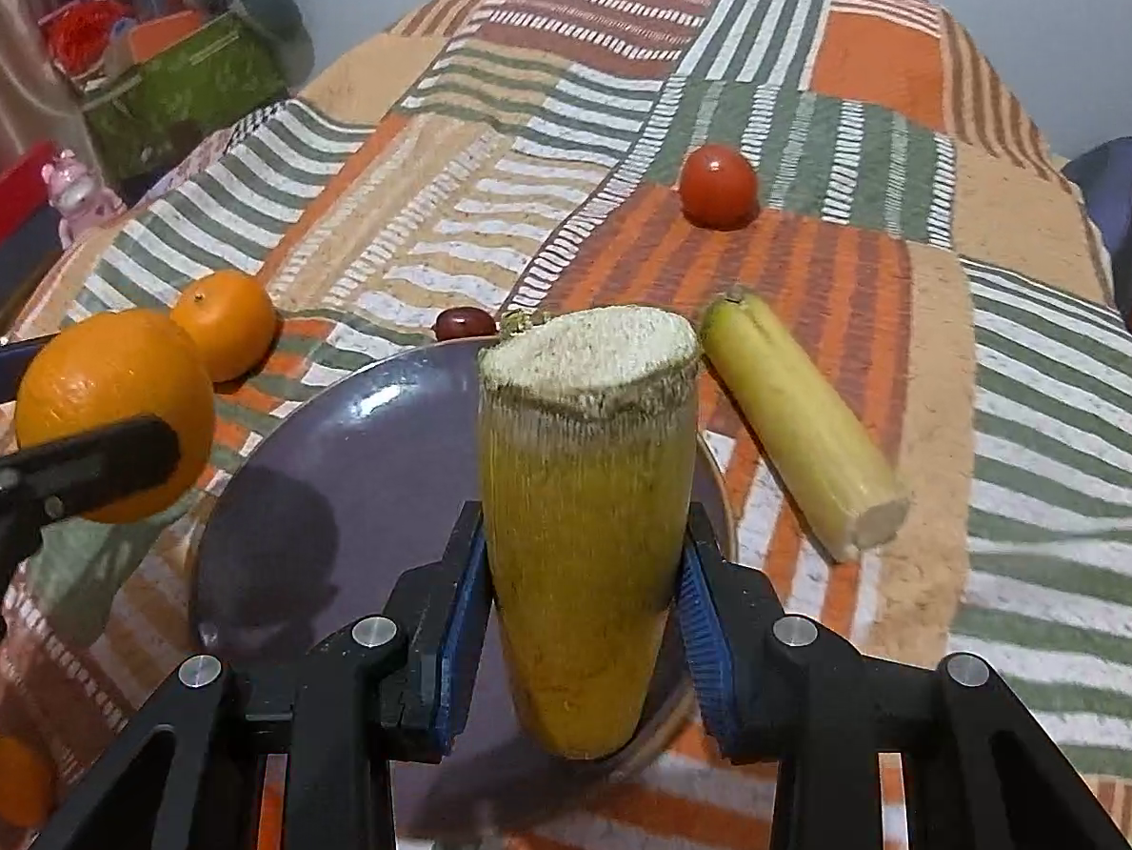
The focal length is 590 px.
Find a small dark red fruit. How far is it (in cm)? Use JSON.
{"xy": [464, 320], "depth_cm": 26.2}
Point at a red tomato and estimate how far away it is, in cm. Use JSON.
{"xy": [718, 183], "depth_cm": 31.2}
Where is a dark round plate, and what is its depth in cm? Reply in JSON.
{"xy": [358, 488], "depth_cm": 21.9}
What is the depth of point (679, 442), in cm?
8.5
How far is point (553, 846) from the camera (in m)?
0.13
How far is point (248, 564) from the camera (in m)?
0.19
